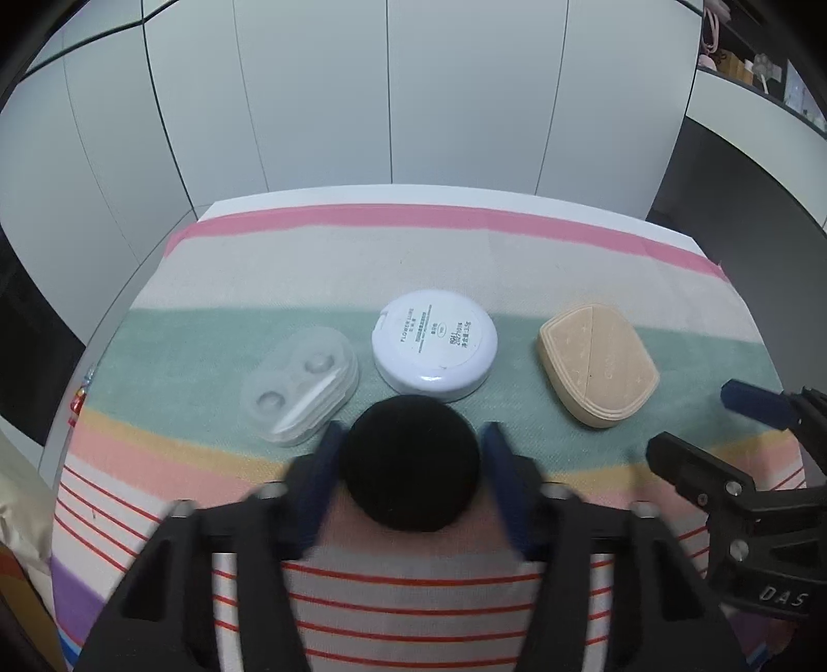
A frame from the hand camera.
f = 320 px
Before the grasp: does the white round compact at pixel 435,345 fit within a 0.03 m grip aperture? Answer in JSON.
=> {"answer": false}
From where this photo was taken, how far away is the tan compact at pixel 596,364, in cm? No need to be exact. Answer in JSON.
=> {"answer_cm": 12}
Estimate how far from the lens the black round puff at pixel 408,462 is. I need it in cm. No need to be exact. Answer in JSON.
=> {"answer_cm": 10}
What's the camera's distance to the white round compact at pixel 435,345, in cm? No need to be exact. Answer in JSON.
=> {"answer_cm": 12}
